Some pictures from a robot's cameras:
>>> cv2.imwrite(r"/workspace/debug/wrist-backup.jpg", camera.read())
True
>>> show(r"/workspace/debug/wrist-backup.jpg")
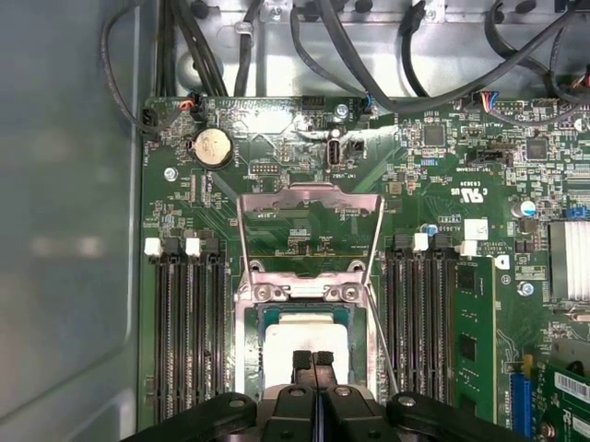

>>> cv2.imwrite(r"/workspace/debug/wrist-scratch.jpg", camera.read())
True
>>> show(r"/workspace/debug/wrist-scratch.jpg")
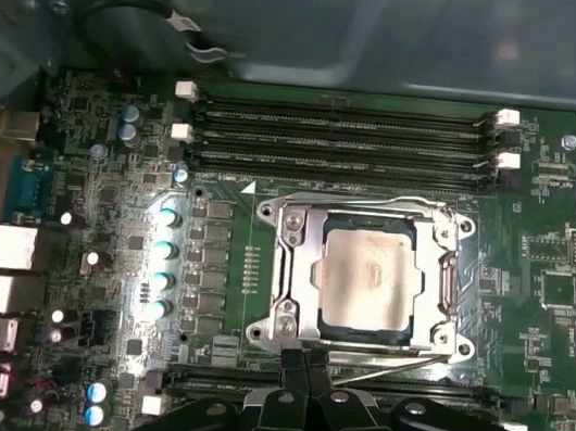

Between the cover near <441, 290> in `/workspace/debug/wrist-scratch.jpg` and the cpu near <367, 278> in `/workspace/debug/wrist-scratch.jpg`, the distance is 34mm.
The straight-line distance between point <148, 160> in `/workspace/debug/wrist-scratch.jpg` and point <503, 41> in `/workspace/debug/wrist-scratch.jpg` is 159mm.
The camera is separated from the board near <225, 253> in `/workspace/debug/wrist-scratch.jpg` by 191mm.
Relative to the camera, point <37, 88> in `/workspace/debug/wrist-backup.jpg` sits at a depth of 120mm.
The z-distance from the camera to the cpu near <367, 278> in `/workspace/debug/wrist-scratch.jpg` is 192mm.
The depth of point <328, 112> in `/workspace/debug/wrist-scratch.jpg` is 207mm.
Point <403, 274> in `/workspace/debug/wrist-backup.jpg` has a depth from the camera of 197mm.
